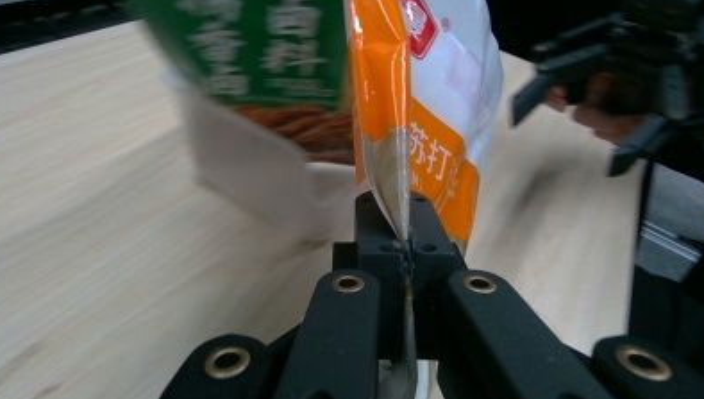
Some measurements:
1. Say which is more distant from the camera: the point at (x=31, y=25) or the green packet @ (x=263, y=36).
The point at (x=31, y=25).
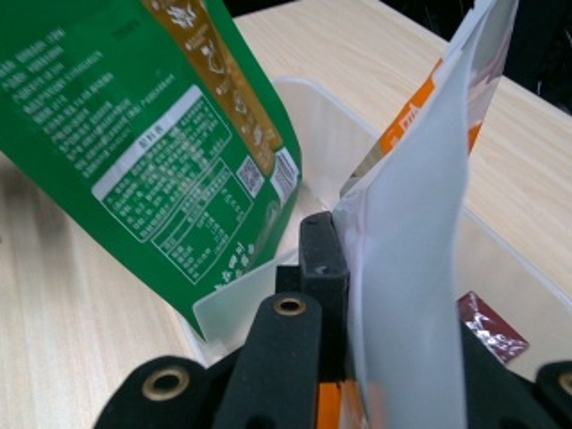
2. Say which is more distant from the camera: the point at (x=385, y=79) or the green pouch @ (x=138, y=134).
The point at (x=385, y=79).
